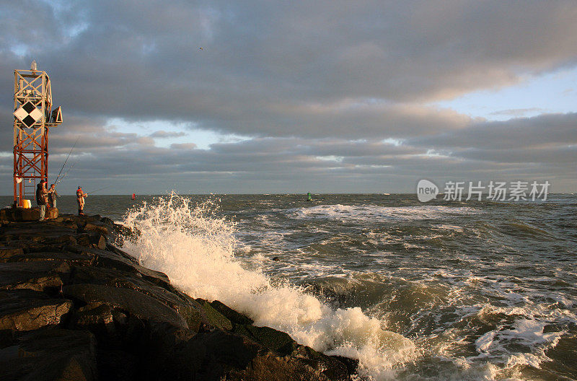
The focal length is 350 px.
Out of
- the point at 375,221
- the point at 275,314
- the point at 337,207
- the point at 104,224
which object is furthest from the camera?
the point at 337,207

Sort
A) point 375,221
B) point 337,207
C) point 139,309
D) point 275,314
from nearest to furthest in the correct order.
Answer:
point 139,309 < point 275,314 < point 375,221 < point 337,207

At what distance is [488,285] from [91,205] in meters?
54.2

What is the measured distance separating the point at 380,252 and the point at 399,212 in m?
19.0

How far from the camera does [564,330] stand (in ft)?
18.8

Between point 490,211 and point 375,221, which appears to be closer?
point 375,221

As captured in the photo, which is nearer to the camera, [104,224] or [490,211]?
[104,224]

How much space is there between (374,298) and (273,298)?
7.93 ft

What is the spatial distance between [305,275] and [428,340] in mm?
4036

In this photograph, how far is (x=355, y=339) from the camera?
16.9 ft

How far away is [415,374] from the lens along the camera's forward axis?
4410mm

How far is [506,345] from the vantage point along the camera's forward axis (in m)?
5.25

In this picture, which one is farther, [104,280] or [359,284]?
[359,284]

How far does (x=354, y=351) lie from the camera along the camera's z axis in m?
4.67

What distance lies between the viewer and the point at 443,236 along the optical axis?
16.0m

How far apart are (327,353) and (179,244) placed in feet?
19.9

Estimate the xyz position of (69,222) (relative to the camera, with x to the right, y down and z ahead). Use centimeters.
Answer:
(-920, 135, 1471)

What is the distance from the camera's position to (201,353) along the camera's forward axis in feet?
10.3

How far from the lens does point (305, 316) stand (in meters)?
5.90

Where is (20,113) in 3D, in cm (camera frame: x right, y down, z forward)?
(-1178, -338, 1540)

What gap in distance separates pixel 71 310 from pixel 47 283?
1.07 metres

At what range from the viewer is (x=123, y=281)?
15.7 feet

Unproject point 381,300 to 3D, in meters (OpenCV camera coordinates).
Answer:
(1.94, 2.28, 7.26)
